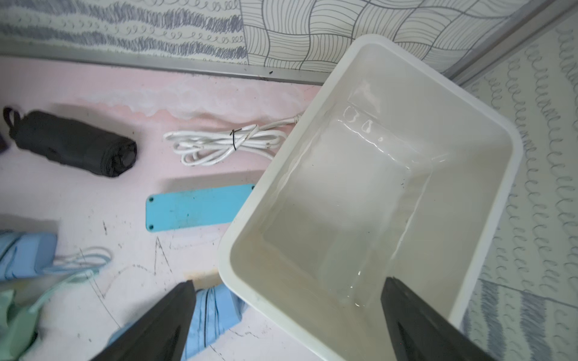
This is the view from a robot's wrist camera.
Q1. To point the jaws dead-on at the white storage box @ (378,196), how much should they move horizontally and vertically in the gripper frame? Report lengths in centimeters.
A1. right by 15.5 / down by 9.5

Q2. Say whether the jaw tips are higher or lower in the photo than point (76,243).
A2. lower

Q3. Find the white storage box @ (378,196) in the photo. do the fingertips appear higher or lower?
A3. lower

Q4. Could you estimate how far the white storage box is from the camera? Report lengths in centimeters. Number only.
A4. 34.7

